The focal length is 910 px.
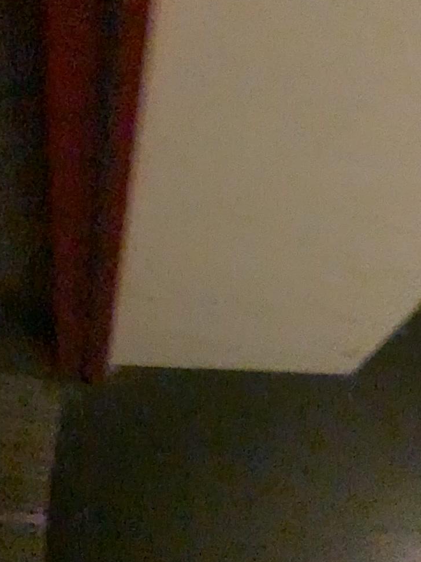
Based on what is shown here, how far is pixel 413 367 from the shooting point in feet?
3.89

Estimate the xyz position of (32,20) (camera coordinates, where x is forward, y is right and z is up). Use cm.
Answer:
(61, -12, 17)

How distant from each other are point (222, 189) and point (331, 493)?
548 millimetres

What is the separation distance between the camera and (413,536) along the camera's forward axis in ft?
3.65

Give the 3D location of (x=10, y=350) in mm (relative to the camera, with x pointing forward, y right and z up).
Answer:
(1127, -244, -84)

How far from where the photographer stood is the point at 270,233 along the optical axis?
776 mm

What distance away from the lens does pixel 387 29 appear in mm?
519

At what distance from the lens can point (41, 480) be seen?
1081mm

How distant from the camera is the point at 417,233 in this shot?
77 centimetres

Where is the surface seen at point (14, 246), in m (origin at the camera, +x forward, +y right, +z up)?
(0.86, -0.18, 0.03)

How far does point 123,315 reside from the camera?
98 centimetres

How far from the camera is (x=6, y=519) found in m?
1.06

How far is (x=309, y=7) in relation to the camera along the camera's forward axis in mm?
503

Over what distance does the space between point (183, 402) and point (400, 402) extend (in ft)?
0.91
